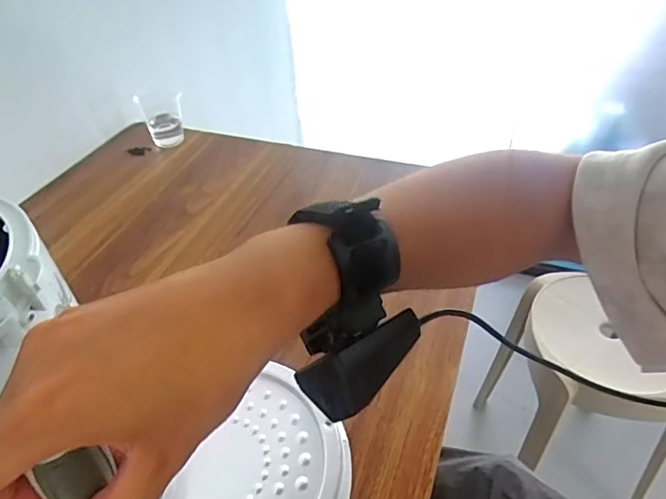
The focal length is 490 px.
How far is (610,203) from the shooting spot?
0.269 meters

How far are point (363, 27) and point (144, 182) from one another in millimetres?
618

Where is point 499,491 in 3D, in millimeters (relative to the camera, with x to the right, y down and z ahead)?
(165, 239, 485)

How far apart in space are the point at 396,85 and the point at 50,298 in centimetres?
103.0

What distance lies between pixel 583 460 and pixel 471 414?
26.5 centimetres

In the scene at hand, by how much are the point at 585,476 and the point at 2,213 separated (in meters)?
1.145

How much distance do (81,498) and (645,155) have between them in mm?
320

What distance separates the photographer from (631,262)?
0.870ft

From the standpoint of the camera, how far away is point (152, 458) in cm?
18.8

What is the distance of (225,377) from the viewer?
0.607ft

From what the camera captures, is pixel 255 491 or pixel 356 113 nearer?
pixel 255 491

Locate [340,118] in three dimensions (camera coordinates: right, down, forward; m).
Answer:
(0.022, -0.395, 1.477)

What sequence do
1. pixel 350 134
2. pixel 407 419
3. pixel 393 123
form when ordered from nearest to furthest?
pixel 407 419 → pixel 393 123 → pixel 350 134

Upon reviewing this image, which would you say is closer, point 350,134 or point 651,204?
point 651,204

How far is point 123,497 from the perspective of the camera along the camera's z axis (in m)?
0.187

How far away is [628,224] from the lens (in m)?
0.263

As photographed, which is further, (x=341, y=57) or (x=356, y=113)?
(x=356, y=113)

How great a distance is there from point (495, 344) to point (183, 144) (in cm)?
74.9

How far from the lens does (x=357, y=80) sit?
4.116 feet

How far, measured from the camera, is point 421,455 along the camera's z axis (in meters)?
0.381

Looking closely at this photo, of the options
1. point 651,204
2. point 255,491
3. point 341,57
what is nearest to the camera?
point 651,204

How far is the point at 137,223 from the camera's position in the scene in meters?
0.635

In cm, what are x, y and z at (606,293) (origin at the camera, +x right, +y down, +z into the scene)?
(15.8, 2.6, 28.3)
